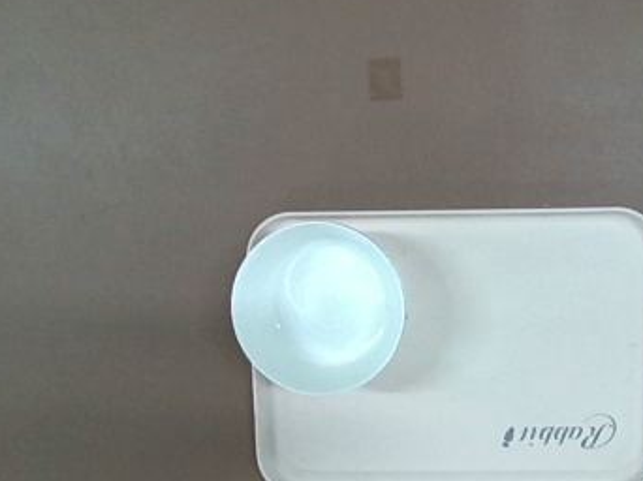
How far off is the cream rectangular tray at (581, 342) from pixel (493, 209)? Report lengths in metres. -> ~0.120 metres
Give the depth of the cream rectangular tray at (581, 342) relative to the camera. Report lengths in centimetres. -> ~51.9 centimetres
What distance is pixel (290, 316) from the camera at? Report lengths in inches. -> ~21.3 inches
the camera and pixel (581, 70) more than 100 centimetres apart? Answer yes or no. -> No
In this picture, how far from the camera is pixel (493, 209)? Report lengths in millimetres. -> ~530 millimetres
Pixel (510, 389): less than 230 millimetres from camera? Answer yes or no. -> No
